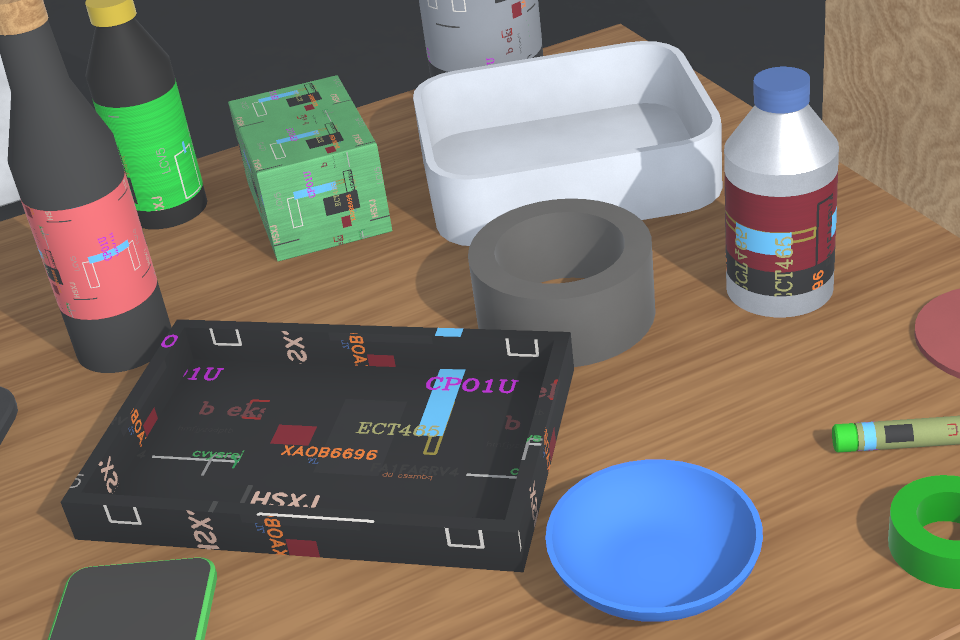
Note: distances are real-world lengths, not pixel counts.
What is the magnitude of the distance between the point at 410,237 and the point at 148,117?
192 millimetres

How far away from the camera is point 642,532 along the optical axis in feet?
2.236

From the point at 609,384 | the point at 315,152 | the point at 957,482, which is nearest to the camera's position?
the point at 957,482

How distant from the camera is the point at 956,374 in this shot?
75.3 centimetres

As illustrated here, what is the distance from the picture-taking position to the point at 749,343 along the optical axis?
79.9 cm

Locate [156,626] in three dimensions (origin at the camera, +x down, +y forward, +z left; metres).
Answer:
(0.145, 0.662, 0.153)

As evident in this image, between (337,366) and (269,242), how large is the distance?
0.162 meters

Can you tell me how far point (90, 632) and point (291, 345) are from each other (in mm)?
219

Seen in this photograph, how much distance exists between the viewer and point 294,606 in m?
0.674

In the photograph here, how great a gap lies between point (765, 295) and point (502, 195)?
18.5 centimetres

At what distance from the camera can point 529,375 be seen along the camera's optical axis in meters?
0.794

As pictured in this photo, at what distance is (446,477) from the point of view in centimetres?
73.2

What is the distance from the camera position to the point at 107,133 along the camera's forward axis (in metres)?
0.789

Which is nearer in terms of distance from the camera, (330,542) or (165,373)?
(330,542)

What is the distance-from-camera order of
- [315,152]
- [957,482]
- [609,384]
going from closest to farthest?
[957,482] < [609,384] < [315,152]

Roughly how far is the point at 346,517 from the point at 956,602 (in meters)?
0.285

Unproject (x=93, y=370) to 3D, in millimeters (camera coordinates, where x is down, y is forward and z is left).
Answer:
(31, 851, 234)

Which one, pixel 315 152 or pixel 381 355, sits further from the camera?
pixel 315 152

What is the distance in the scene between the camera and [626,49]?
1.019 meters

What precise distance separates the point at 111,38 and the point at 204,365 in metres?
0.235

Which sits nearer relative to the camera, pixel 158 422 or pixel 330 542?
pixel 330 542

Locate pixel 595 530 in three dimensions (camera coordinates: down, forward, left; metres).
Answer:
(0.102, 0.681, -0.056)

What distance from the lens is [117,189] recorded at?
79.6cm
